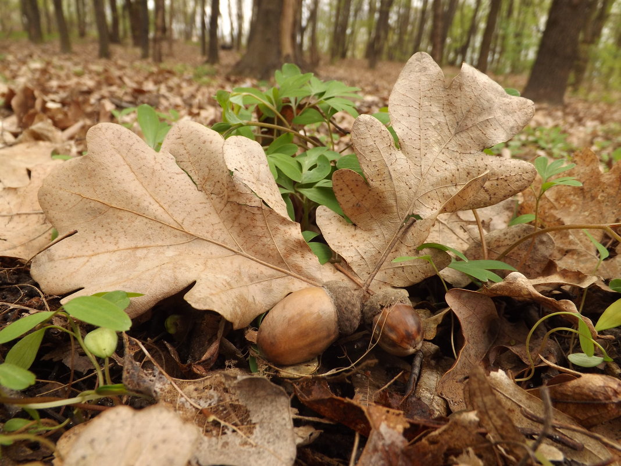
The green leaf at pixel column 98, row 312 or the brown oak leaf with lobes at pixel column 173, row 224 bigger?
bigger is the brown oak leaf with lobes

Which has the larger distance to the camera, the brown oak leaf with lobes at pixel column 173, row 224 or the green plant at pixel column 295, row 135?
Probably the green plant.

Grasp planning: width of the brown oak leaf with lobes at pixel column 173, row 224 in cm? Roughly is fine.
Roughly 6 centimeters.

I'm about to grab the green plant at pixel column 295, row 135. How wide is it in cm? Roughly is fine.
8 centimeters wide.

